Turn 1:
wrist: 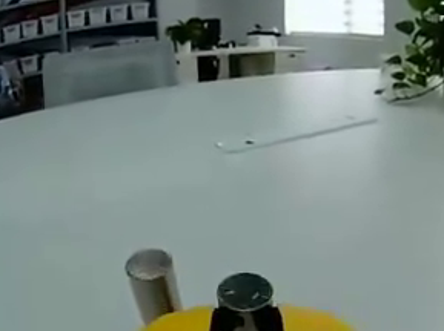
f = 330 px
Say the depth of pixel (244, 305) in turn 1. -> 9.9 centimeters
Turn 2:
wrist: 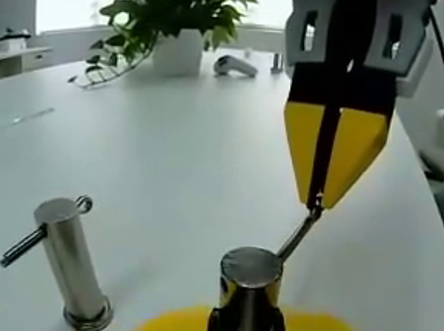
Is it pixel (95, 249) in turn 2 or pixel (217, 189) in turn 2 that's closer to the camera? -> pixel (95, 249) in turn 2
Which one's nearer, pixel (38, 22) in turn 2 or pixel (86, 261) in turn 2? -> pixel (86, 261) in turn 2
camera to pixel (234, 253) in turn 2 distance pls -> 10.8 centimeters
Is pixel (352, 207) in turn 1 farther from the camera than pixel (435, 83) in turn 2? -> no
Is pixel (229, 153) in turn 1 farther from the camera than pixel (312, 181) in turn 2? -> yes
